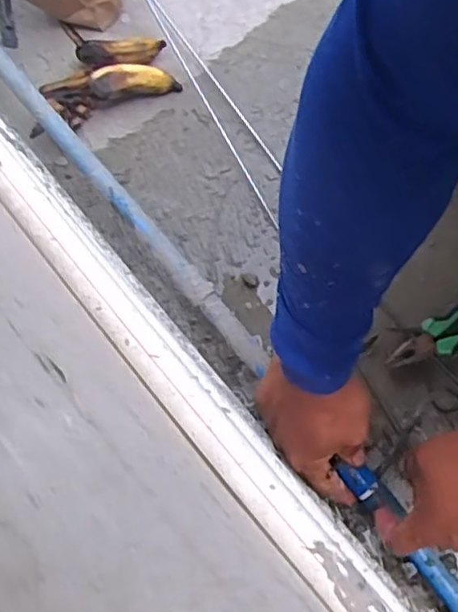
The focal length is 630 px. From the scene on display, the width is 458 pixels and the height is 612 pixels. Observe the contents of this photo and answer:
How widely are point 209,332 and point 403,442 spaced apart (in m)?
0.225

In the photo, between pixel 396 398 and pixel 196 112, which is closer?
pixel 396 398

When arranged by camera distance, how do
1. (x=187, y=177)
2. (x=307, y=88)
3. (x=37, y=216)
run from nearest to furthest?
(x=307, y=88) < (x=37, y=216) < (x=187, y=177)

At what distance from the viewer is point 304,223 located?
37.3 cm

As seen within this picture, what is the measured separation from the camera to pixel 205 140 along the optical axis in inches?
28.04

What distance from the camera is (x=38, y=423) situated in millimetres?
175

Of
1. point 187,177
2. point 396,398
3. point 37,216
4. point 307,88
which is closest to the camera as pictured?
point 307,88

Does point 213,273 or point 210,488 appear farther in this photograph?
point 213,273

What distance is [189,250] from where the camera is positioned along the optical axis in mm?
689

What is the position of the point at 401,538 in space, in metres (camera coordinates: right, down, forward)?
(0.135, 0.177, 0.495)

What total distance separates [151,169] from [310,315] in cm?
35.7

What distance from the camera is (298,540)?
14.61 inches

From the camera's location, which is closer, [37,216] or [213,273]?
[37,216]

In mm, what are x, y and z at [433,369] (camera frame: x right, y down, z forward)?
(208, 63, 626)

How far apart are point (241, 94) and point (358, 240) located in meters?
0.419

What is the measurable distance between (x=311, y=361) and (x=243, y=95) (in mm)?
389

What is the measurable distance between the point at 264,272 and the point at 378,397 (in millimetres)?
175

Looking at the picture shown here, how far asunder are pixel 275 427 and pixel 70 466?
0.387m

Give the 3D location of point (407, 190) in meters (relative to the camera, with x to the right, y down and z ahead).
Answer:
(0.100, -0.065, 0.339)

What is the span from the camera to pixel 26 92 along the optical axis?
0.616 m

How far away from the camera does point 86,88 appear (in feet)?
2.330

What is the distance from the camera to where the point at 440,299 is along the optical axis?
0.648 metres

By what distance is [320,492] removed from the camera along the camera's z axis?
1.843ft
